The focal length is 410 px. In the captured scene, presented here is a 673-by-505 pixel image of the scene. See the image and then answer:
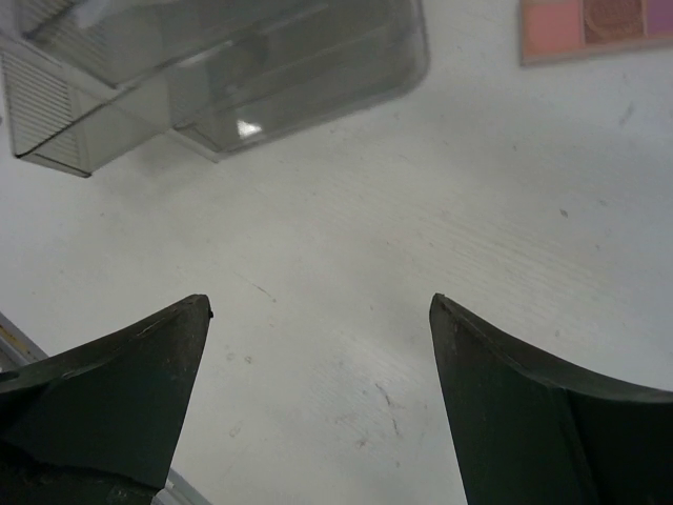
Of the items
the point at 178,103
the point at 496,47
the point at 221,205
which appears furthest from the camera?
the point at 221,205

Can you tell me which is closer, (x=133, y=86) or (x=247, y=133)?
(x=133, y=86)

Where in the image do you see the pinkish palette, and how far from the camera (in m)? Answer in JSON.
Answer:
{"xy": [594, 27], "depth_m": 0.251}

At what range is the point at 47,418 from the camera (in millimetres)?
66

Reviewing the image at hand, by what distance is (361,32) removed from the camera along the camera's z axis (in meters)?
0.221

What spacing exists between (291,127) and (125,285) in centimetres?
19.3

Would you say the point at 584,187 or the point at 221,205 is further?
the point at 221,205

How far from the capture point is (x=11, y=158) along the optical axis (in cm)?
40.5

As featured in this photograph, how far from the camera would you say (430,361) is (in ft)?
0.876

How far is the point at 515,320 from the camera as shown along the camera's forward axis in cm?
25.4

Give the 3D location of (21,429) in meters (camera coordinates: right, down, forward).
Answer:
(-0.047, 0.025, 0.060)

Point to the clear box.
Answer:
(210, 64)

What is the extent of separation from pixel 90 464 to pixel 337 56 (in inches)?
8.94

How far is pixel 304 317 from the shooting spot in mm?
296

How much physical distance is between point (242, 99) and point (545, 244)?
0.687 ft

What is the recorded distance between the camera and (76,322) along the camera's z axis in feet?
1.179

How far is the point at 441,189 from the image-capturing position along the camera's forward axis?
27.6cm

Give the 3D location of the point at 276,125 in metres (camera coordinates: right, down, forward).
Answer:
(-0.044, -0.097, 0.299)

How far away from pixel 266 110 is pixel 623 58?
226mm
